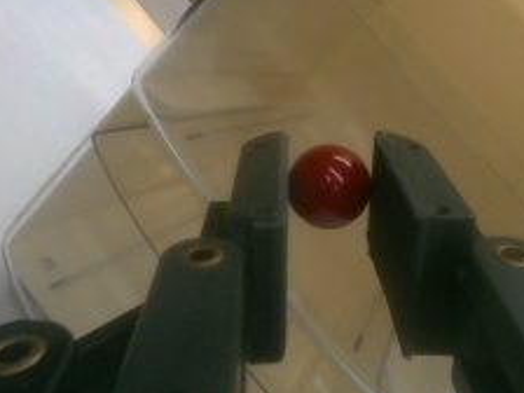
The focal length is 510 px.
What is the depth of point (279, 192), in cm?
7.5
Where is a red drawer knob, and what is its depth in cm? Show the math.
Pixel: (328, 185)
Edge pixels: (329, 146), (329, 228)
Size in pixels = 228 - 146 = 82 px
Physical size ≈ 1.4 cm
Depth = focal length · physical size / size in pixels = 510 · 1.4 / 82 = 8.7 cm
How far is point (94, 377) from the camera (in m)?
0.060
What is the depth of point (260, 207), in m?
0.071
